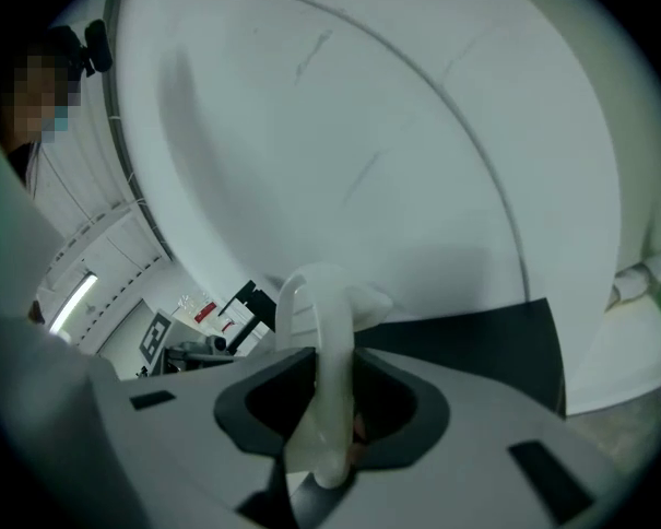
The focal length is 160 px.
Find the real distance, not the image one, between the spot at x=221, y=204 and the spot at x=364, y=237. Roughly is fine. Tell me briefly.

Close to 26 centimeters.

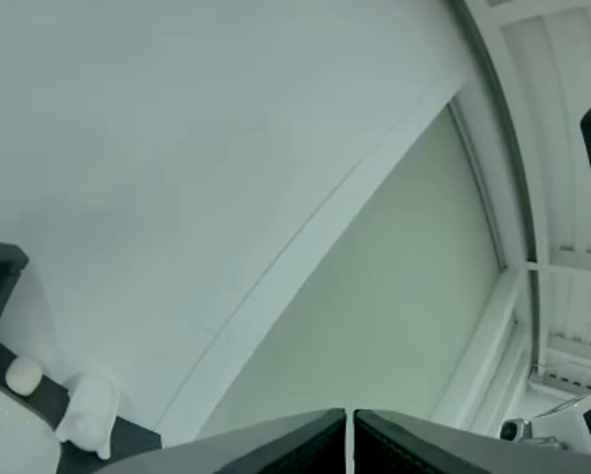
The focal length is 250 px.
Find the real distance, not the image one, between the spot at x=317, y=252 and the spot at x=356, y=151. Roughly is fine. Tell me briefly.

Close to 30 centimeters.

